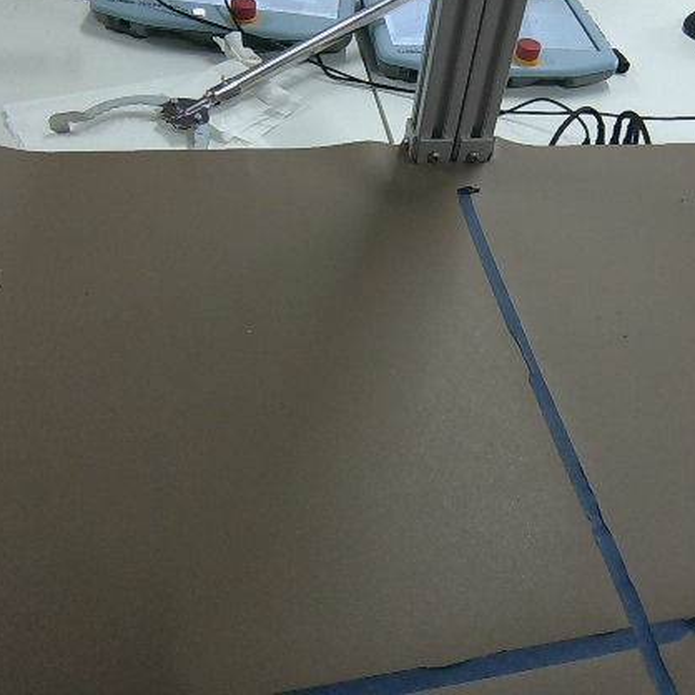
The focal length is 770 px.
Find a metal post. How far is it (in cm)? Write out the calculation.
Location: (466, 32)
Opposite edges: (430, 18), (518, 36)
Apparent size = sqrt((518 - 430)^2 + (36 - 18)^2) = 90 px
True size: about 6.4 cm
Depth = focal length * true size / apparent size = 770 * 6.4 / 90 = 54.8 cm
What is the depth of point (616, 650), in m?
0.37
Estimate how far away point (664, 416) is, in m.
0.47
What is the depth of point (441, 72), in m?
0.55
